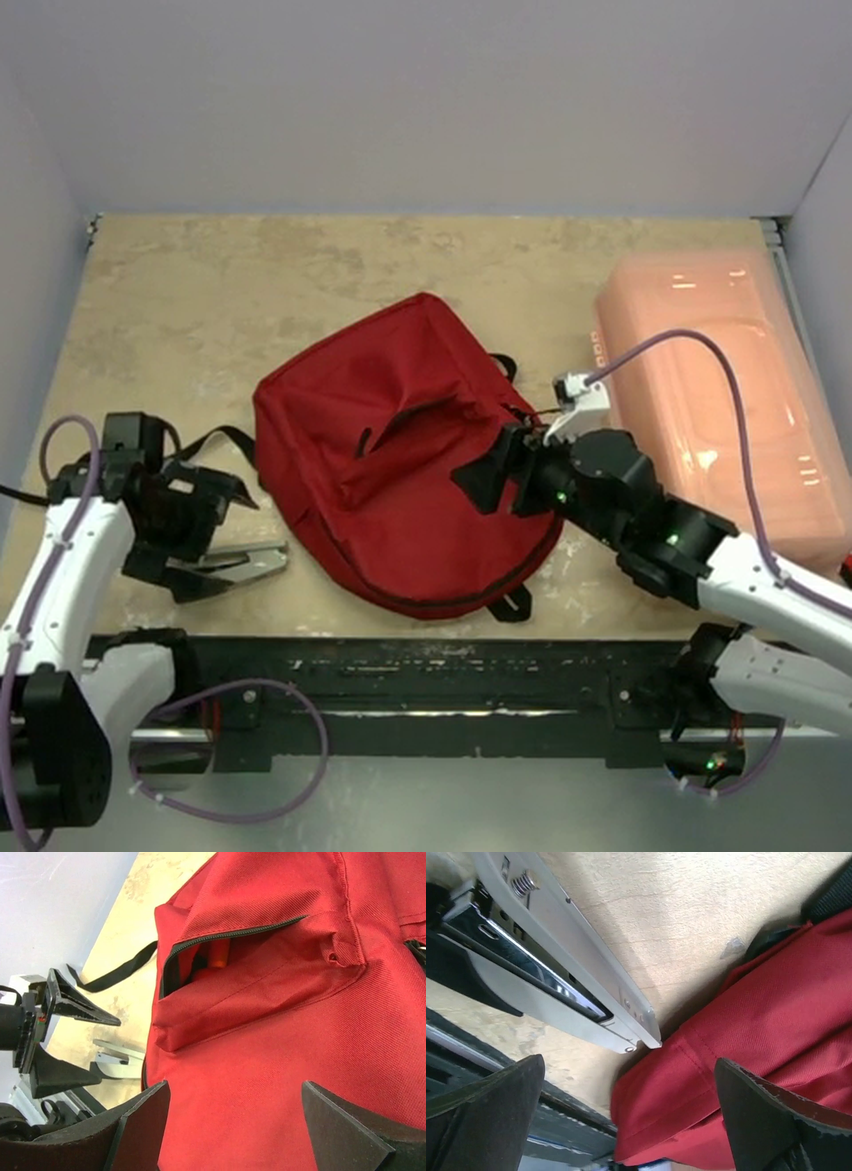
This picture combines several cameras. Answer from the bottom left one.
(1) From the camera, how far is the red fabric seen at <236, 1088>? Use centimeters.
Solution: 25.7 cm.
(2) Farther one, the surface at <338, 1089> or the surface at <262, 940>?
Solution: The surface at <262, 940>.
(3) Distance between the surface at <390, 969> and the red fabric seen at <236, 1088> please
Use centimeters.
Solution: 15.6 cm.
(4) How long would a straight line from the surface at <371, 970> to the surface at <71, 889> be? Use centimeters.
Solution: 66.5 cm.
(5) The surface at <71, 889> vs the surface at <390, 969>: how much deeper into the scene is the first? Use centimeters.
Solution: 47.6 cm.
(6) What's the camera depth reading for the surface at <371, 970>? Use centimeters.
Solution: 18.8 cm.
